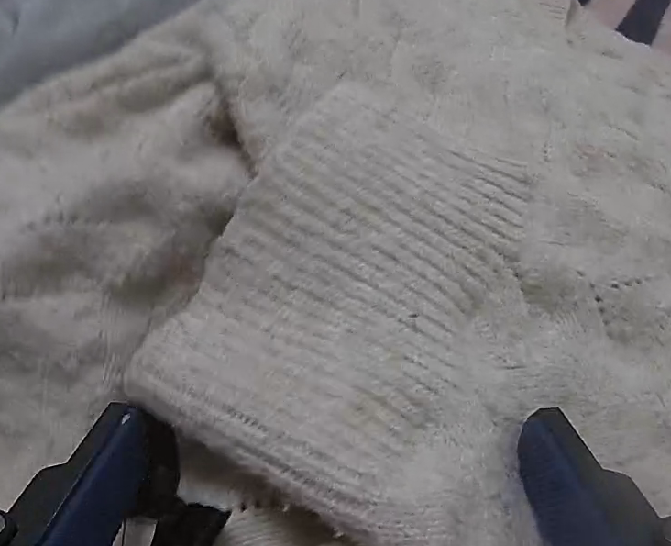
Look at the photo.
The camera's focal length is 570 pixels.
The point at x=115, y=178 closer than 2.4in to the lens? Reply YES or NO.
NO.

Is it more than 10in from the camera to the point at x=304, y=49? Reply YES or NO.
NO.

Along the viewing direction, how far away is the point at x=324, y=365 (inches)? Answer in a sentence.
The distance from the camera to the point at x=324, y=365 is 4.3in.

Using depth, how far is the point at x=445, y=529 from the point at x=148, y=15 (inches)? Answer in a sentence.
The actual distance between the point at x=445, y=529 and the point at x=148, y=15 is close to 9.1in.

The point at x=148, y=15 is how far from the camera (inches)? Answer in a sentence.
The point at x=148, y=15 has a depth from the camera of 8.8in.

